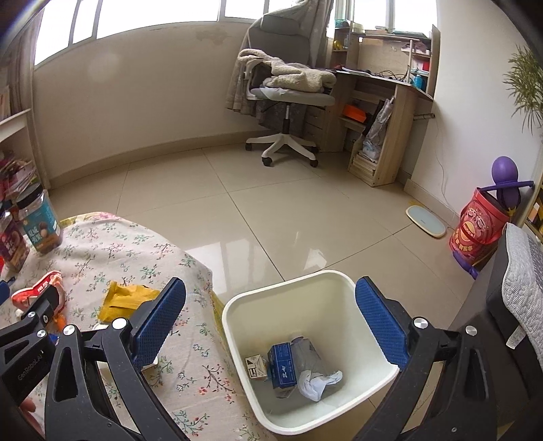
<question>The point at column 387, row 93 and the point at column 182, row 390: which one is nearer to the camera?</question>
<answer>The point at column 182, row 390.</answer>
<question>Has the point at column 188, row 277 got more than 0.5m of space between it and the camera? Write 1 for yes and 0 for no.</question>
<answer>0</answer>
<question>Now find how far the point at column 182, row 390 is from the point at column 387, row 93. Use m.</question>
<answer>Around 1.790m.</answer>
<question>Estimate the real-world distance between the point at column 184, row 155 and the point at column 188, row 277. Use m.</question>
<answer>Around 1.328m.</answer>
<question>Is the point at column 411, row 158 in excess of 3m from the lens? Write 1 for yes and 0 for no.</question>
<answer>0</answer>
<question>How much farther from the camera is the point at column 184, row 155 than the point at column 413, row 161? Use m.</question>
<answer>Around 0.224m.</answer>
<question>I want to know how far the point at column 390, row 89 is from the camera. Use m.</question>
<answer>Around 1.116m.</answer>
